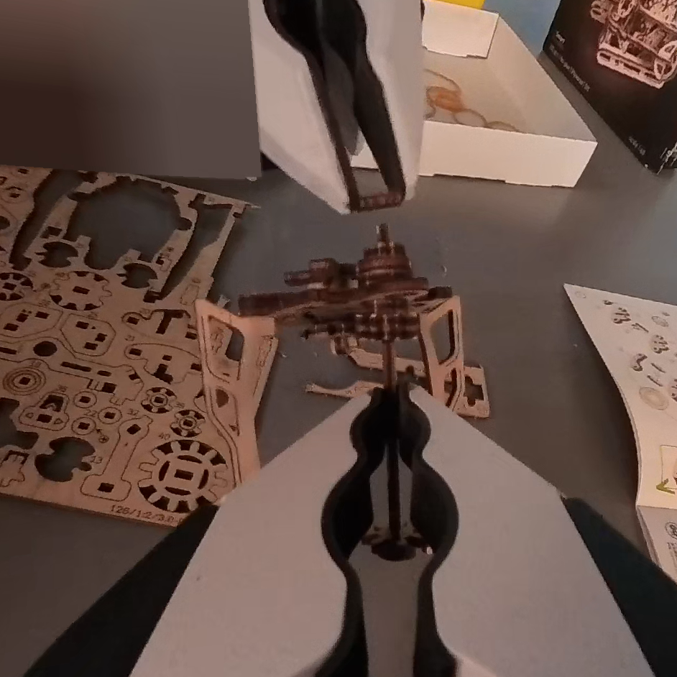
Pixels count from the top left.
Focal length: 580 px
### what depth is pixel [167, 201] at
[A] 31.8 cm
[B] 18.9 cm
[A]

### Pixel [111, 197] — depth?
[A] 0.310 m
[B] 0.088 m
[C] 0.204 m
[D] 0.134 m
[A]

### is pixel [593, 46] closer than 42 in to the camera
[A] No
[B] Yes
[B]

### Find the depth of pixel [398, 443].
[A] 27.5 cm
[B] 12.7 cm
[B]

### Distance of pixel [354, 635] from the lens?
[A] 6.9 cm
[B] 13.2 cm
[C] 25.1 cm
[A]

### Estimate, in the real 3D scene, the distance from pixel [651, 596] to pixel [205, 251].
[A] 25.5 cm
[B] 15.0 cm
[A]

